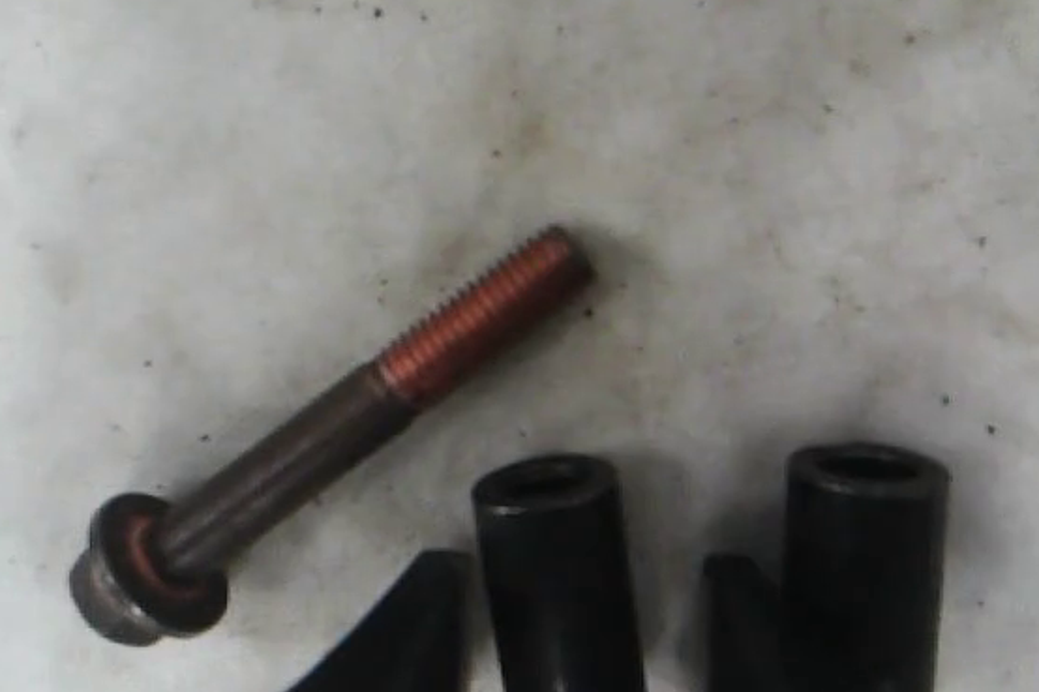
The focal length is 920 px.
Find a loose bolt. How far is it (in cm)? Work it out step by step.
Pixel: (327, 437)
Edges: (80, 613), (524, 336)
Span in pixels = √((524 − 80)² + (613 − 336)²) = 523 px
True span ≈ 6.3 cm
Depth = focal length × true span ÷ span in pixels = 920 × 6.3 ÷ 523 = 11.1 cm
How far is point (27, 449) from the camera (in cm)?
12.6
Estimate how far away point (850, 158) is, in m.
0.107
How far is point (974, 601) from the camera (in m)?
0.118
